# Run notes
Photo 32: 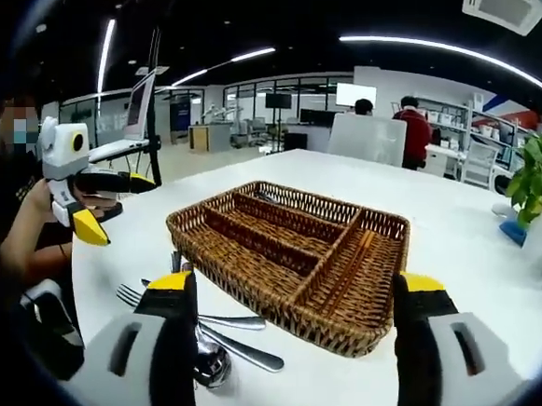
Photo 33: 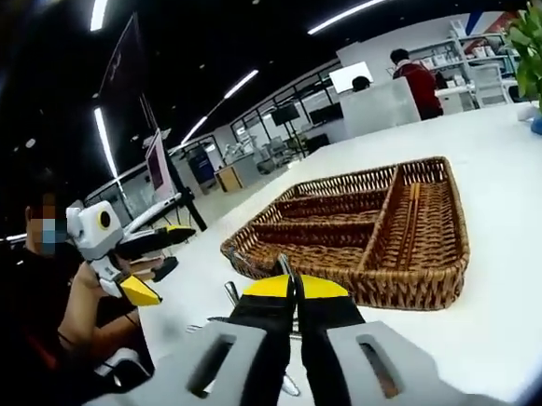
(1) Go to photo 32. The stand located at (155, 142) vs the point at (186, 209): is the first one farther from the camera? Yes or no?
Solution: yes
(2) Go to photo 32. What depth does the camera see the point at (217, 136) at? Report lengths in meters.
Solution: 4.734
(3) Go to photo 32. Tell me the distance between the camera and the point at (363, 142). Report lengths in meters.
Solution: 0.978
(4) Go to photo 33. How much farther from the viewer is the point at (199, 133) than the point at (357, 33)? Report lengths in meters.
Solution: 2.469
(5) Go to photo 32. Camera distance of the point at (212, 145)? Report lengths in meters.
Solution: 4.702
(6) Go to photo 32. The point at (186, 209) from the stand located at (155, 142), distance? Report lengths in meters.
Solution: 0.540
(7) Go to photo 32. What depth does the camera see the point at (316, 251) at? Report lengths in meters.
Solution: 0.298
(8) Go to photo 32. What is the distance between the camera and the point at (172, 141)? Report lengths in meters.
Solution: 5.269
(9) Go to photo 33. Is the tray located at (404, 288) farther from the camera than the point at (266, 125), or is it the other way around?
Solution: point at (266, 125)
